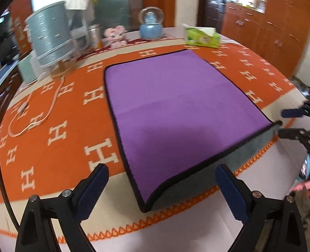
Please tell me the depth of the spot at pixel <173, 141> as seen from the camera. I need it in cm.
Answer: 19.7
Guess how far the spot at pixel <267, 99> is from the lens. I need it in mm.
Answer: 264
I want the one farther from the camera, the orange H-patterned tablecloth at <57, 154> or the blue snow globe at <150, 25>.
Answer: blue snow globe
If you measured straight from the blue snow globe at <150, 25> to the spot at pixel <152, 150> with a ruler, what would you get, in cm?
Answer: 50.4
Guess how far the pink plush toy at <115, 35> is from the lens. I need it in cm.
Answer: 42.3
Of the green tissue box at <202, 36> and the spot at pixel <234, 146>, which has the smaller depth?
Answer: spot at pixel <234, 146>
